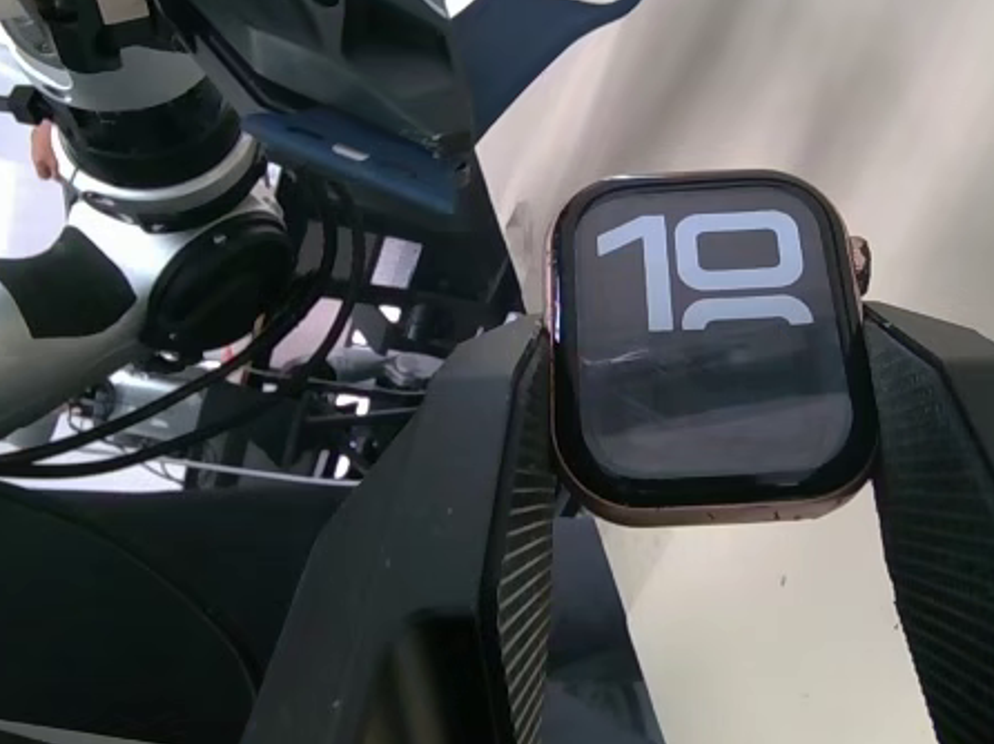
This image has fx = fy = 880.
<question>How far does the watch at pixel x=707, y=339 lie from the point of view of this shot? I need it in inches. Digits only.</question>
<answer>3.7</answer>
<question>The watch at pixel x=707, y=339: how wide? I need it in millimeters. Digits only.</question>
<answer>33</answer>
